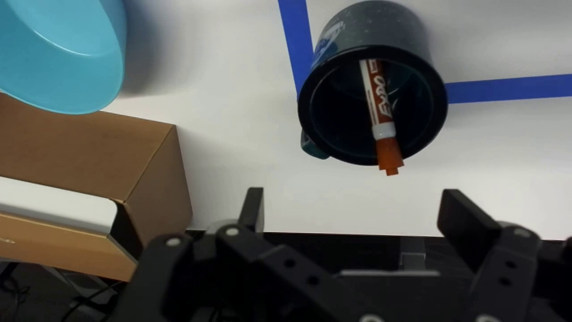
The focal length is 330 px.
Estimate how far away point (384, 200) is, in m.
0.443
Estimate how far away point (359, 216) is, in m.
0.478
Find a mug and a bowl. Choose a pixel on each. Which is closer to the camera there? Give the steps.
Mug: pixel (380, 28), depth ≈ 22.2 cm
Bowl: pixel (62, 57), depth ≈ 33.9 cm
Depths: 22.2 < 33.9
Answer: mug
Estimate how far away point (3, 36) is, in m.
0.316
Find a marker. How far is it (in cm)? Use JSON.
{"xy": [378, 96], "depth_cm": 24.9}
